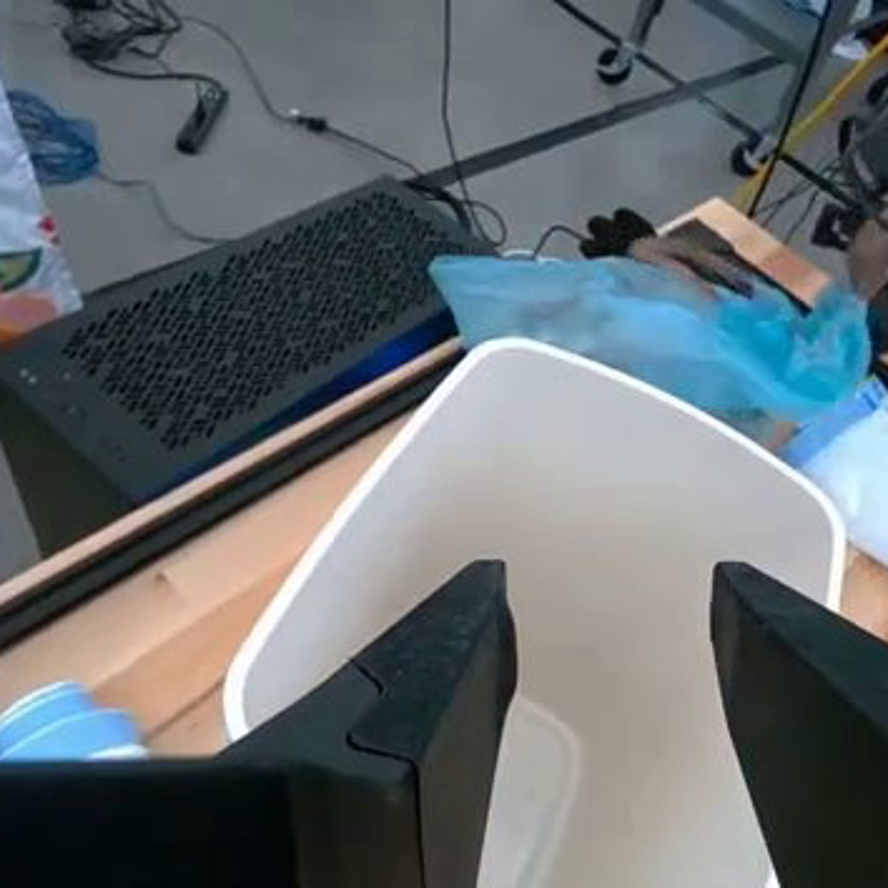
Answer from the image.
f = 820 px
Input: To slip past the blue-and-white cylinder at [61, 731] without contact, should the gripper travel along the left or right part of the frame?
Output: right
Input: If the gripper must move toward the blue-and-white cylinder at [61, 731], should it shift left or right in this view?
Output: left
